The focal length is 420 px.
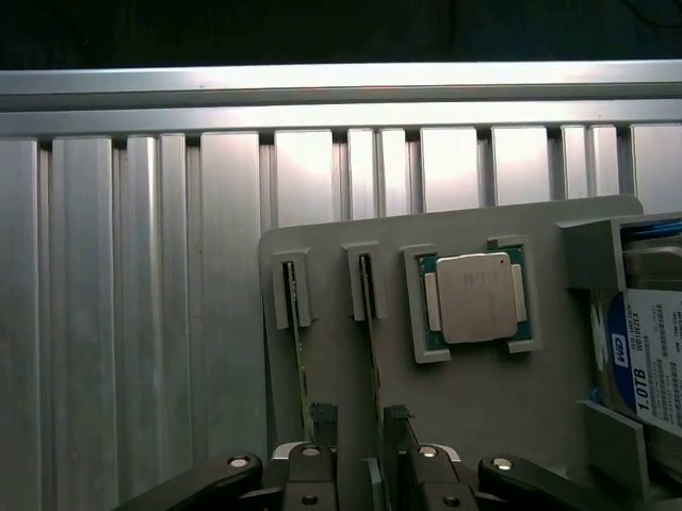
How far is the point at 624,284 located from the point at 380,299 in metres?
0.108

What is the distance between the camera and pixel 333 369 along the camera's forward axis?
216 millimetres

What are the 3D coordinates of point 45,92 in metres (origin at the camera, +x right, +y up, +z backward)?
(-0.160, 0.092, -0.225)

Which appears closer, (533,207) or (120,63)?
(533,207)

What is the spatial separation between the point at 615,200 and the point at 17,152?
1.069ft

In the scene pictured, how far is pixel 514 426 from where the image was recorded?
0.218 metres

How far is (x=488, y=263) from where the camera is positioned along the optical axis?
206 mm

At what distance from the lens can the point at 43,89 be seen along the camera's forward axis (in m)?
0.225

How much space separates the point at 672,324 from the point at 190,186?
23.2 centimetres

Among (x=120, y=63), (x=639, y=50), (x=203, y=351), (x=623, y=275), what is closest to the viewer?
(x=623, y=275)

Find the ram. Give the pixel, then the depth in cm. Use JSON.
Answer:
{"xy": [368, 330], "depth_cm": 20.3}

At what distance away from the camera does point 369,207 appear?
229 mm

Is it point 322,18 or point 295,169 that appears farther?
point 322,18

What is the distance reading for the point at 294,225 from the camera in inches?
8.92

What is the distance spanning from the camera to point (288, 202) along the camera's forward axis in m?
0.227

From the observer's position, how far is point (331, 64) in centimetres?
23.1

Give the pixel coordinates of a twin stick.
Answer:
(293, 342)

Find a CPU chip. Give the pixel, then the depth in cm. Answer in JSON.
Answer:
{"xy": [475, 298], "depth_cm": 20.6}

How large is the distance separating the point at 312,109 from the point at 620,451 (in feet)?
0.752

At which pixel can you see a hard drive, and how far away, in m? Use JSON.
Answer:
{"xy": [650, 361], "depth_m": 0.177}

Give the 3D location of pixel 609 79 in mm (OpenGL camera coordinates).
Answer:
(152, 103, -235)
